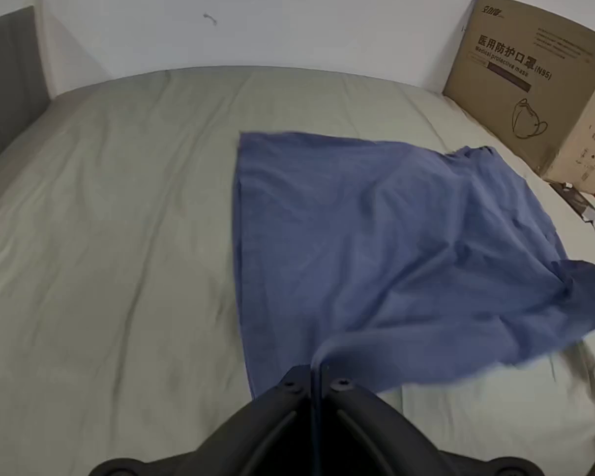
Looking through the camera, the spot at pixel (412, 69) is about 0.909 m away.
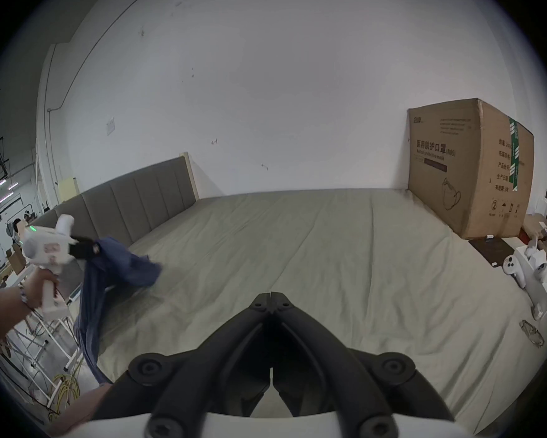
Looking through the camera, the spot at pixel (369, 94) is about 0.751 m away.
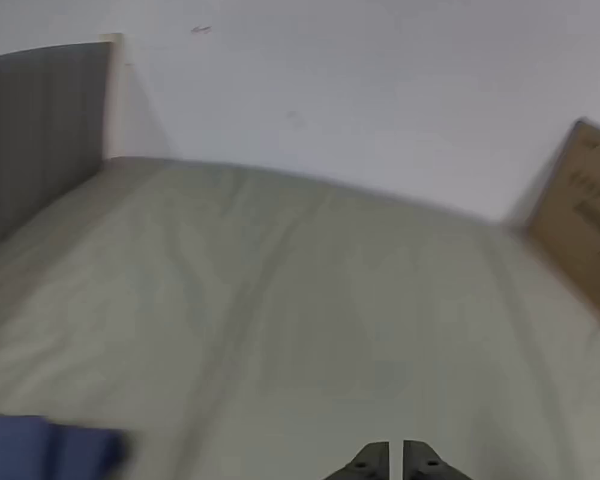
Looking through the camera, the spot at pixel (404, 334) is about 0.471 m away.
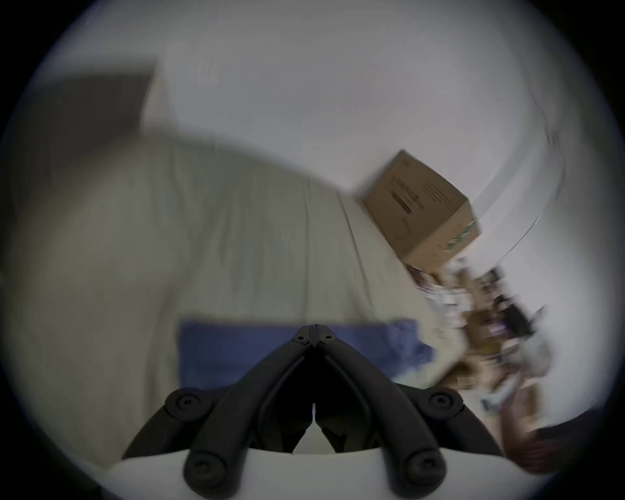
Looking through the camera, the spot at pixel (395, 234) is about 0.998 m away.
